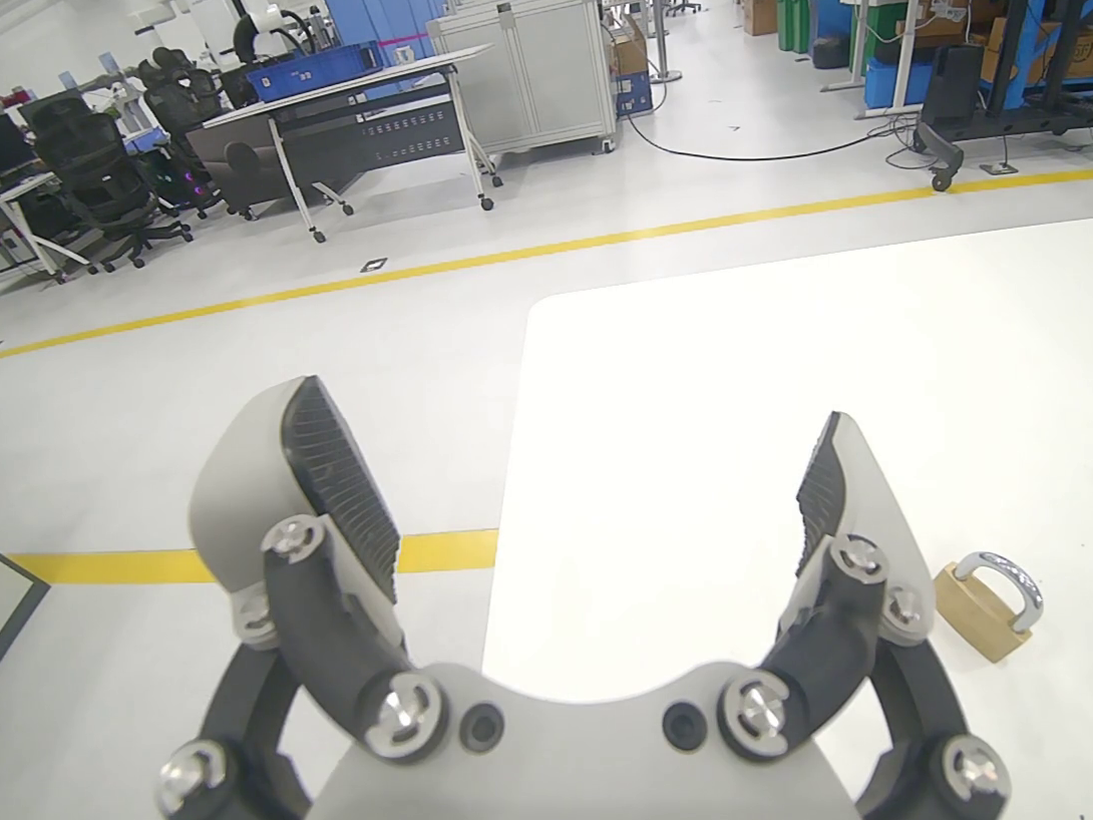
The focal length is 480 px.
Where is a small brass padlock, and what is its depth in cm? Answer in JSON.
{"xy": [974, 610], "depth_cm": 22.7}
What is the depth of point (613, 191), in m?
2.50
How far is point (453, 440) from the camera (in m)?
1.43
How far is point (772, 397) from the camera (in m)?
0.37
